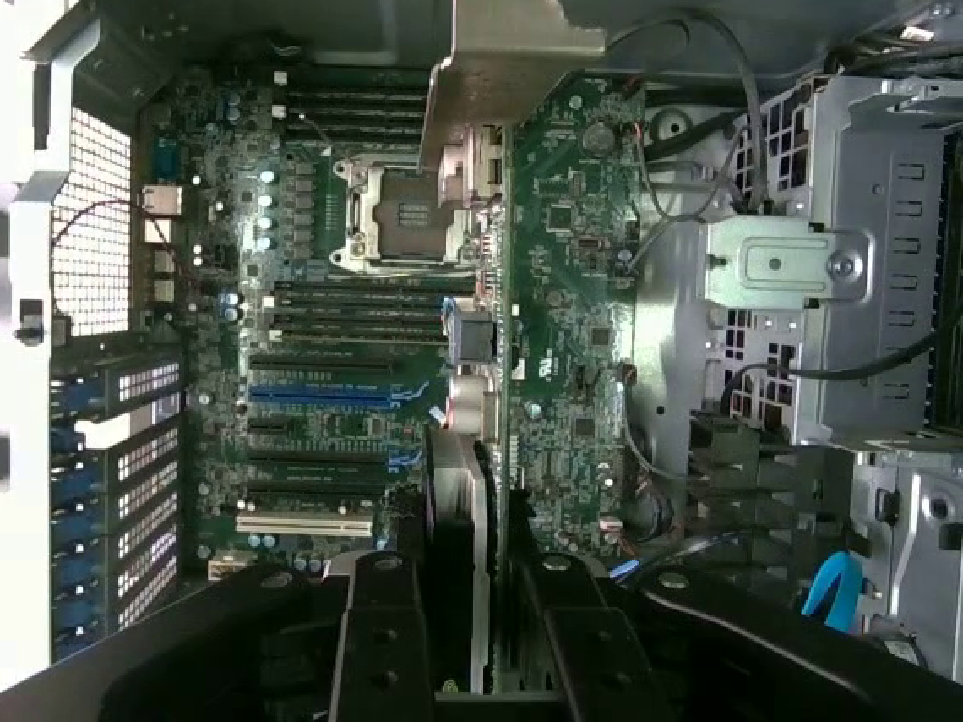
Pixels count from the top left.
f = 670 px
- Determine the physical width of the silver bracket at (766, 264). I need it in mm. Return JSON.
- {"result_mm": 47}
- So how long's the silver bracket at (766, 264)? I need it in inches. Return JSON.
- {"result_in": 3.4}
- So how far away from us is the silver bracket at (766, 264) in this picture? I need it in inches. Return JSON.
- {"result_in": 13.4}
